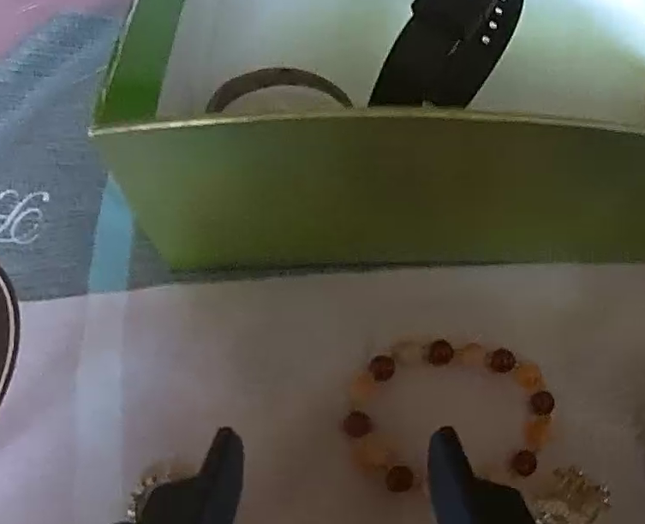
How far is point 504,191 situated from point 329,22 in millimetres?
141

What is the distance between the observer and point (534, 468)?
0.14 meters

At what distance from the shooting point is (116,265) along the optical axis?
0.17m

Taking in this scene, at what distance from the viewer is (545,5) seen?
0.794ft

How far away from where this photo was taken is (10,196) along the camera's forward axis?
181 mm

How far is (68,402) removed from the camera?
149 millimetres

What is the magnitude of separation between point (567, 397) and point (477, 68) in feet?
0.42

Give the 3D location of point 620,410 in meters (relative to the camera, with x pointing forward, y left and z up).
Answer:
(0.146, -0.097, -0.046)

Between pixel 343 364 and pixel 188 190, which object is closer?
pixel 188 190

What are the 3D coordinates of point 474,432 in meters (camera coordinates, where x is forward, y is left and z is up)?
(0.145, -0.045, -0.050)

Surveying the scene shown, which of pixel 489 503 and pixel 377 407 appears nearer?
pixel 489 503

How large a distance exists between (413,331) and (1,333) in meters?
0.14

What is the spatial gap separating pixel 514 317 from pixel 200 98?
14.0 cm

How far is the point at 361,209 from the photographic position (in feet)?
0.46

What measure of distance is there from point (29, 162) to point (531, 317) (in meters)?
0.20

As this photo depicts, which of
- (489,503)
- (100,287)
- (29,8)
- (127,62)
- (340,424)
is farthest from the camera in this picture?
(29,8)

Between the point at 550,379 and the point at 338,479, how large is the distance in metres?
0.07

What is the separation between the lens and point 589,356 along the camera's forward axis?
155mm

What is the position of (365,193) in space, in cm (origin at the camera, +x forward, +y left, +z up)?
(13.3, -1.1, 1.7)

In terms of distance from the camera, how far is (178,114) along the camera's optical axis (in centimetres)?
17.6

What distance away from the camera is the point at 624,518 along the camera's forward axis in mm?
130

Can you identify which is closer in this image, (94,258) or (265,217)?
(265,217)

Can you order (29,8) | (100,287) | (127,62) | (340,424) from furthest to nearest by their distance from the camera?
(29,8) → (100,287) → (340,424) → (127,62)
